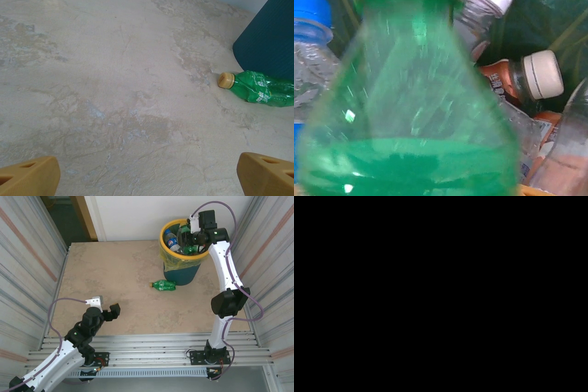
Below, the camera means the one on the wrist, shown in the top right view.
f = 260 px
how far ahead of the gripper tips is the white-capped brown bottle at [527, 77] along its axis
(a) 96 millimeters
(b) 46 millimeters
a
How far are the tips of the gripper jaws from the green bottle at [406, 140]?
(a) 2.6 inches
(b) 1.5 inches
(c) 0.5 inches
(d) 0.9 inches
b
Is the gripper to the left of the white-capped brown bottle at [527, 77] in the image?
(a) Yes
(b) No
a
